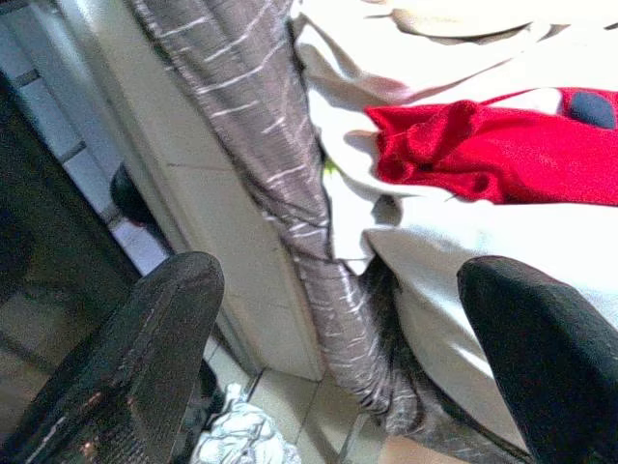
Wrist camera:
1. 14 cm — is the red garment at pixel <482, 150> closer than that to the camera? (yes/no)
No
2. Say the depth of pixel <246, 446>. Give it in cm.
Around 78.4 cm
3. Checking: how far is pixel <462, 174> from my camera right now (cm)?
Around 21.7 cm
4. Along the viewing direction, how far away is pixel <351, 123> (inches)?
Around 10.4 in
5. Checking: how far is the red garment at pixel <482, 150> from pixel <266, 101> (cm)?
Around 12.3 cm
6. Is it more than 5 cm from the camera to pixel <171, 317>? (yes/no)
Yes
